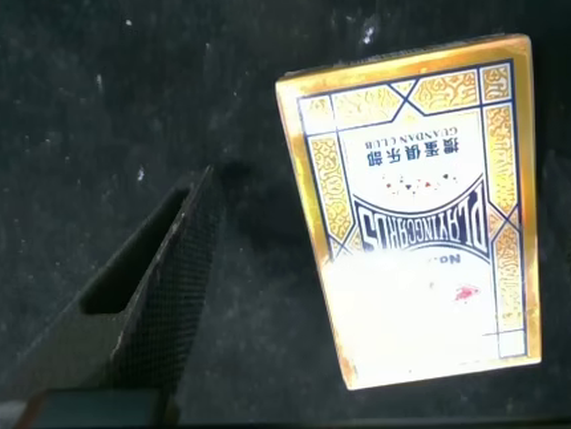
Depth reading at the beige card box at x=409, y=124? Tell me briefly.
That's 10.7 cm.
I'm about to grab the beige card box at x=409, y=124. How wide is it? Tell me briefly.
roughly 6.1 cm
